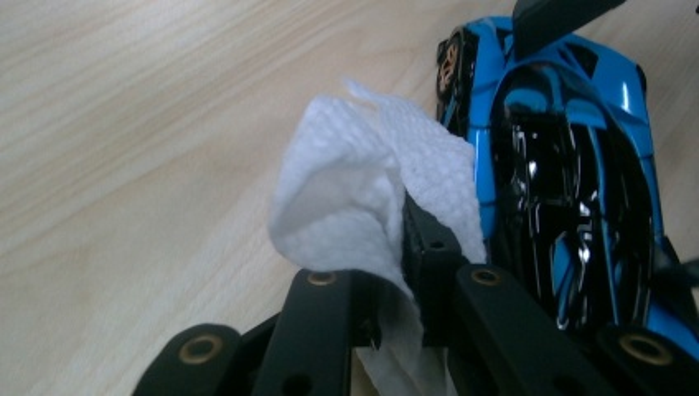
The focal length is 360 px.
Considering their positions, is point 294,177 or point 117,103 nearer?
point 294,177

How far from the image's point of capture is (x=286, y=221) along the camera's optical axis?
0.081 m

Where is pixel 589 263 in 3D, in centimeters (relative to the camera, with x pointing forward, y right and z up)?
(9.0, 6.0, -1.6)

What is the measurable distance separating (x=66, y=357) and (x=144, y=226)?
0.038 m

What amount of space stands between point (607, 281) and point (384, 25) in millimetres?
121

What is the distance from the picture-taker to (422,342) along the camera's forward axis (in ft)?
0.240

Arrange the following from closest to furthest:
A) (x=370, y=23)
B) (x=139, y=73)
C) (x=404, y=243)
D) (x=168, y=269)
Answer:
(x=404, y=243)
(x=168, y=269)
(x=139, y=73)
(x=370, y=23)

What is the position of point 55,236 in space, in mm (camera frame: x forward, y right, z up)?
(104, -86, -11)

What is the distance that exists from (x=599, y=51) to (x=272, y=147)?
0.124m

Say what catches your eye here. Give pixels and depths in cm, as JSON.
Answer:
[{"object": "crumpled wipe", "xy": [371, 198], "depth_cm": 8.4}, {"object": "glossy car", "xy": [569, 190], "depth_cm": 9.3}]

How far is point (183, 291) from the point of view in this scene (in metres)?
0.103

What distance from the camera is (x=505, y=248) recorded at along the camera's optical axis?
93mm

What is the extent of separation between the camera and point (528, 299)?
6.0 centimetres

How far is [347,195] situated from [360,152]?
10 millimetres

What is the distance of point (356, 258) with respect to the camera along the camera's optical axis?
0.075m

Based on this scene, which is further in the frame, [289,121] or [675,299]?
[289,121]

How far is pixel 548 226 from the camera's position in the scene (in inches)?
3.60

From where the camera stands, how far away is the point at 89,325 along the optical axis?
9.7 centimetres
